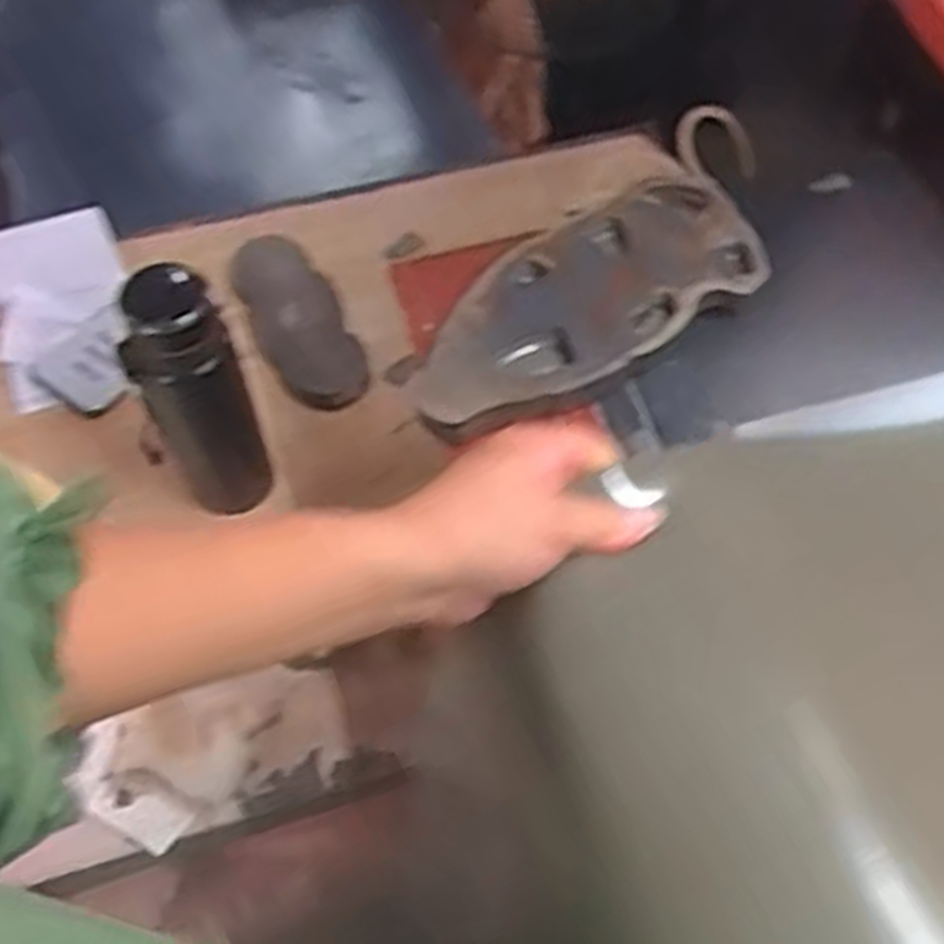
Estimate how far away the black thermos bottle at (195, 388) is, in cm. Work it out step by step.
Edges: (140, 270), (248, 512)
Actual size ≈ 20.4 cm
Apparent size = sqrt((248 - 140)^2 + (512 - 270)^2) = 265 px
Focal length ≈ 1100 px
Distance from the camera = focal length * actual size / apparent size = 1100 * 20.4 / 265 = 84.7 cm
